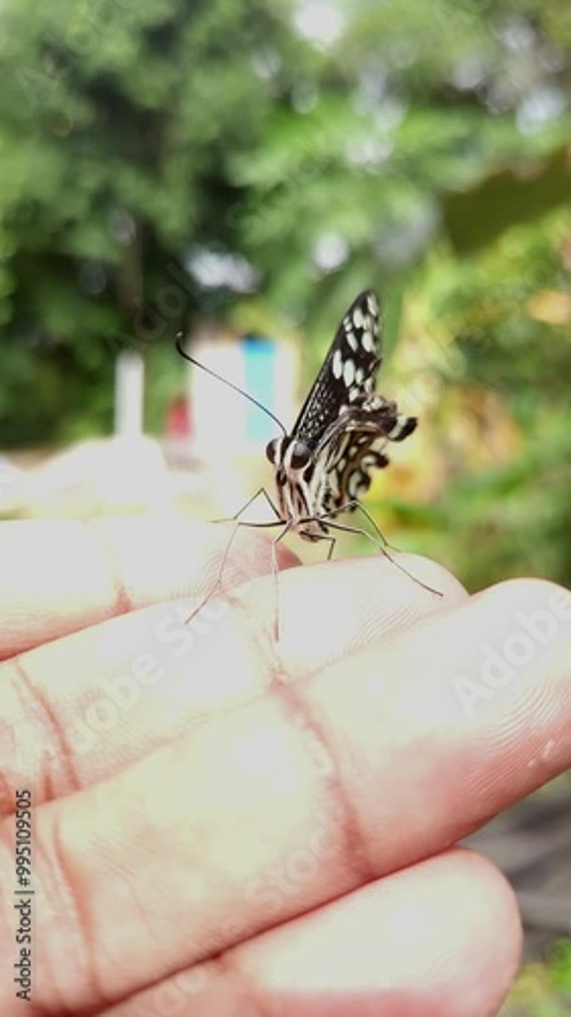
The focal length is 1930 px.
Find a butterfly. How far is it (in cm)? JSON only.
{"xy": [332, 438], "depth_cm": 18.6}
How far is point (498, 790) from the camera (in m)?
0.157
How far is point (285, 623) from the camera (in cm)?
17.2
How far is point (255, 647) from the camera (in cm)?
17.1
